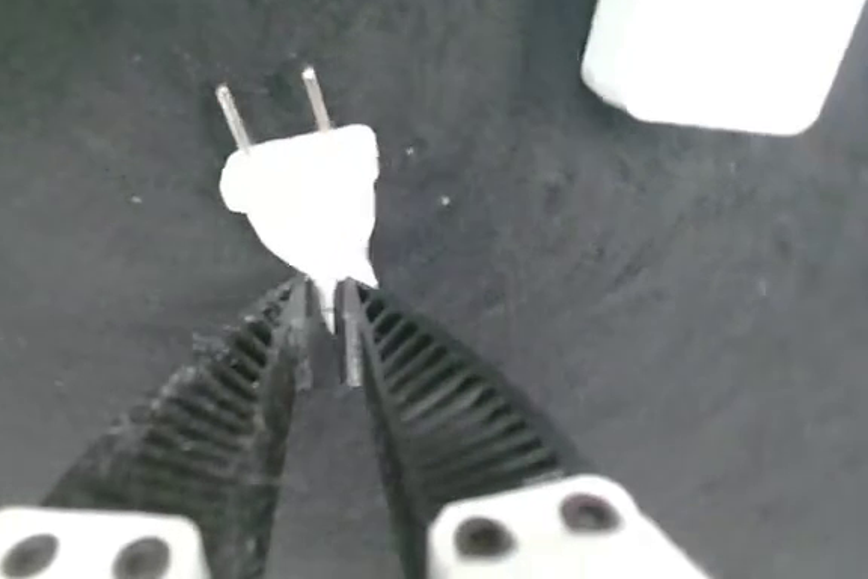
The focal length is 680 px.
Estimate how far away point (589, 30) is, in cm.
11.0
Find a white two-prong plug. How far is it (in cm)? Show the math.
Pixel: (303, 187)
Edges: (253, 225), (368, 128)
Size in pixels = sqrt((368 - 253)^2 + (225 - 128)^2) = 150 px
Real size: about 2.5 cm
Depth = focal length * real size / size in pixels = 680 * 2.5 / 150 = 11.3 cm
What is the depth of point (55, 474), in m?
0.14
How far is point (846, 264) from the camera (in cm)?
14.0
